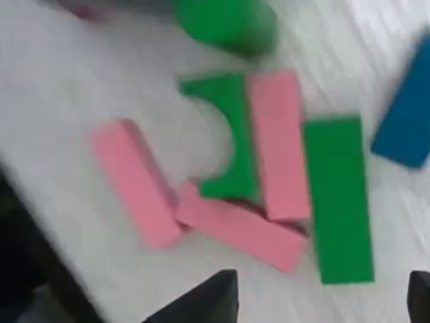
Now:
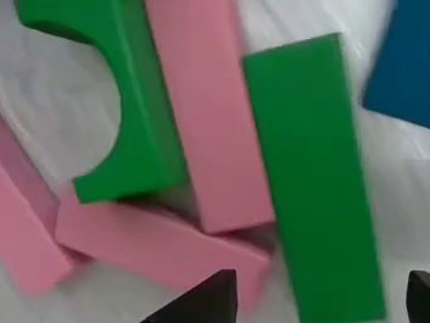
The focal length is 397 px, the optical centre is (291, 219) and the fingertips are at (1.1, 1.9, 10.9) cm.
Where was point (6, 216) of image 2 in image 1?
[144, 200]
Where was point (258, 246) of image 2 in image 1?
[299, 231]
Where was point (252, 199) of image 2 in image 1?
[299, 203]
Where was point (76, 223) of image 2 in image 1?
[189, 208]
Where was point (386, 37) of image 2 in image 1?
[388, 111]
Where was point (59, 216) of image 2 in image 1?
[180, 203]
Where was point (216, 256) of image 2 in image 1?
[273, 235]
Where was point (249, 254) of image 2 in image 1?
[293, 235]
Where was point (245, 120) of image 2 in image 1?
[300, 158]
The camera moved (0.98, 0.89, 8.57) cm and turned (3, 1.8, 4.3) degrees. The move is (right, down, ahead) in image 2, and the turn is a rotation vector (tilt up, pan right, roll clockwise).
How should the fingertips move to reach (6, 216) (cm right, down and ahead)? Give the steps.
Match in image 1: (144, 200)
Lens distortion: small
Without the rotation = (144, 200) rotated by (-3, -1.8, -4.3) degrees = (129, 232)
Disparity in x = 129 − 6 = 123 px
Pixels from centre = 129 − 291 = -162 px
Depth = (focal length × move right − pixels from centre × move ahead) / disparity = (397 × 0.98 − (-162) × 8.57) / 123 = (389.06 − (-1388.34)) / 123 = 1777.4 / 123 = 14.5 cm
Right of the camera ≈ -10.6 cm
Down from the camera ≈ -0.1 cm
From the fingertips = (right, down, depth) − fingertips = (-10.6, -0.1, 14.5) − (1.1, 1.9, 10.9) = (-11.7, -2.0, 3.6) cm
Between the fingers? no
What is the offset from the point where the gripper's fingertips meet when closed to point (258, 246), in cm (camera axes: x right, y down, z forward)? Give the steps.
Match in image 1: (299, 231)
Lens distortion: small
Without the rotation = (299, 231) rotated by (-3, -1.8, -4.3) degrees = (288, 252)
Disparity in x = 288 − 258 = 30 px
Pixels from centre = 288 − 291 = -3 px
Depth = (focal length × move right − pixels from centre × move ahead) / disparity = (397 × 0.98 − (-3) × 8.57) / 30 = (389.06 − (-25.71)) / 30 = 414.77 / 30 = 13.8 cm
Right of the camera = (x − centre x) × depth / focal length = (258 − 291) × 13.8 / 397 = -1.1 cm
Down from the camera = (y − centre y) × depth / focal length = (246 − 219) × 13.8 / 397 = 0.9 cm
From the fingertips = (right, down, depth) − fingertips = (-1.1, 0.9, 13.8) − (1.1, 1.9, 10.9) = (-2.2, -1.0, 2.9) cm
Between the fingers? no
